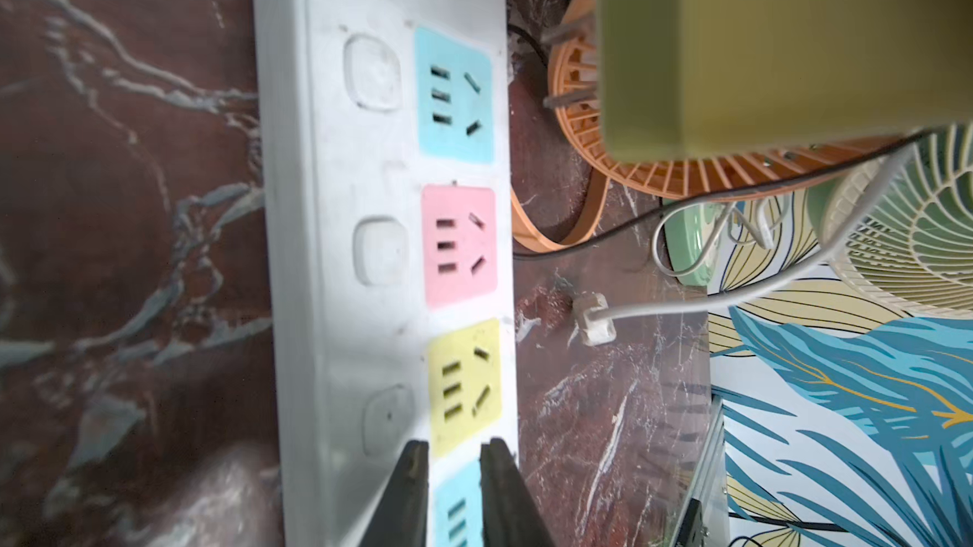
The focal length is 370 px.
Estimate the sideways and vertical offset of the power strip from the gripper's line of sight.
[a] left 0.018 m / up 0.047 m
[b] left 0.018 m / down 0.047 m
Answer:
[a]
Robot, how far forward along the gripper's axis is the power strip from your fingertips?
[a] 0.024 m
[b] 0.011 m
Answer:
[a]
